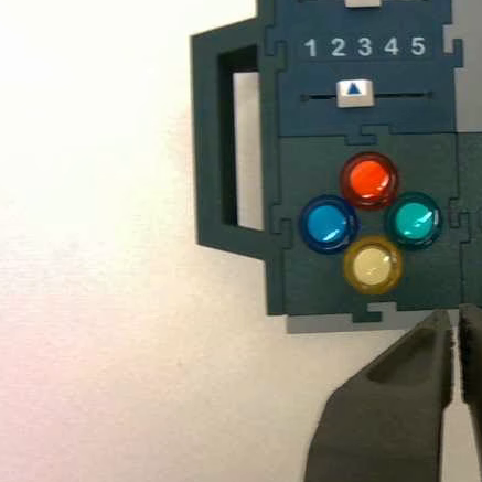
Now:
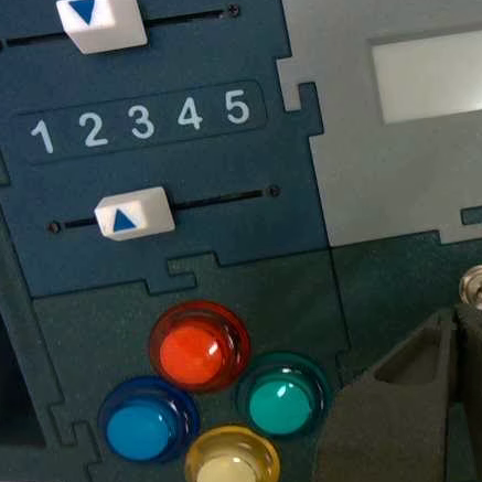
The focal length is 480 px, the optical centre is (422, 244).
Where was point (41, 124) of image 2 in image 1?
[311, 40]
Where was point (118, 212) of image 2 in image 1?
[352, 83]
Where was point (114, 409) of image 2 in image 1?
[314, 207]
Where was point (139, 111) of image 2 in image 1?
[365, 41]
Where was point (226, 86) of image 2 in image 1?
[415, 34]
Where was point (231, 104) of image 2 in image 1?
[415, 44]
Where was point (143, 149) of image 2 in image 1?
[363, 61]
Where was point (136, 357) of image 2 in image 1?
[331, 182]
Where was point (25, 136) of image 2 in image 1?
[302, 46]
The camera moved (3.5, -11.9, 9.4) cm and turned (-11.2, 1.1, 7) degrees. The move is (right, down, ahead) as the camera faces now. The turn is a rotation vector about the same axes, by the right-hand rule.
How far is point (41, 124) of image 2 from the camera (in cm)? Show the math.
In image 1: (311, 40)
Lens distortion: too large to triangulate
Depth by eye ≈ 14.8 cm
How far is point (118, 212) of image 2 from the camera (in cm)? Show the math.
In image 1: (352, 83)
Lens distortion: small
With the camera's turn undone = (352, 83) rotated by (11.2, -1.1, -7) degrees = (309, -19)
Disparity in y = -19 - 212 = -231 px
Pixels from centre = -19 - 244 = -263 px
Depth = (focal length × move down - pixels from centre × move ahead) / disparity = (480 × (-11.9) - (-263) × 9.4) / (-231) = (-5712 - (-2472.2)) / (-231) = -3239.8 / (-231) = 14.0 cm
